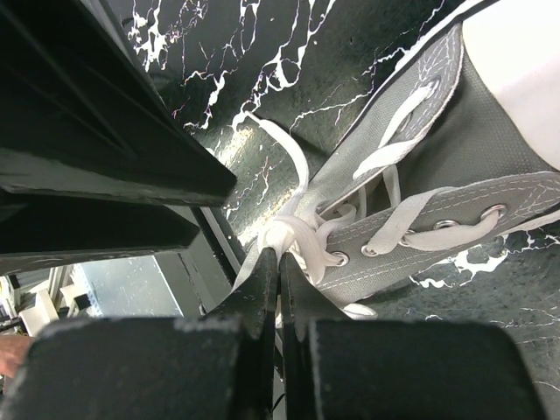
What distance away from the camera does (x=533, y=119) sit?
0.354ft

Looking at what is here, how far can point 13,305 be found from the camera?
68.85 inches

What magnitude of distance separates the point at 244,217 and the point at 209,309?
13.3 centimetres

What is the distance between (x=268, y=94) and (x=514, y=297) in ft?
0.627

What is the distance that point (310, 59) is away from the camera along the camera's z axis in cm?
21.1

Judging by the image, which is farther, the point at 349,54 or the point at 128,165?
the point at 349,54

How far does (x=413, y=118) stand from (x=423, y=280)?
0.343 feet

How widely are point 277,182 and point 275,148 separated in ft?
0.083

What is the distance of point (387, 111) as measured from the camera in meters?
0.153

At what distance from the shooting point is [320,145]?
0.222 meters

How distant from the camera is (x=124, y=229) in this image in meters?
0.130

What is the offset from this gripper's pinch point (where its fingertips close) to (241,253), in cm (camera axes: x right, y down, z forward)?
(-3.7, 1.7, 16.9)

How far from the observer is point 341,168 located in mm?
173

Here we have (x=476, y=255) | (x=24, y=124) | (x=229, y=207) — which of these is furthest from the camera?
(x=229, y=207)

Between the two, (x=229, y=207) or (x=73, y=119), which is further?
(x=229, y=207)

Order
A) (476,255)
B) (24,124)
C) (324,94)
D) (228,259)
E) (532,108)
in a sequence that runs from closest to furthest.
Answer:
1. (24,124)
2. (532,108)
3. (476,255)
4. (324,94)
5. (228,259)

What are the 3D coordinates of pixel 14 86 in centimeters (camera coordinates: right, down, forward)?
(-6.7, -3.2, 8.5)

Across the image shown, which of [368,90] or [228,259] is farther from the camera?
[228,259]

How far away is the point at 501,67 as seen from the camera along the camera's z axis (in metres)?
0.113

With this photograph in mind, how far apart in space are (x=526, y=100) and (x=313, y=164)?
5.29 inches

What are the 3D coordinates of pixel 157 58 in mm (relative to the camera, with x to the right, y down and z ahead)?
(-119, -147, 321)

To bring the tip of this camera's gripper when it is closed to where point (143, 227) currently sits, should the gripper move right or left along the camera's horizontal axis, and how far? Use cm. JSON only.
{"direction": "left", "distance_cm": 5.3}

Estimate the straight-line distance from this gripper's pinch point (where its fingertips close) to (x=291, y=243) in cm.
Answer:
1.1

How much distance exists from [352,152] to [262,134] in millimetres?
103

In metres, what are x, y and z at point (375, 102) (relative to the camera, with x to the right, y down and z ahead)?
(0.044, -0.052, 0.161)

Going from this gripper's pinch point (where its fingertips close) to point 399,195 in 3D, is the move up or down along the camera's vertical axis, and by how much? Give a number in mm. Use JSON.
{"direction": "up", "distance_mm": 27}

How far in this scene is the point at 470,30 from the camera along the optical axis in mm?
122
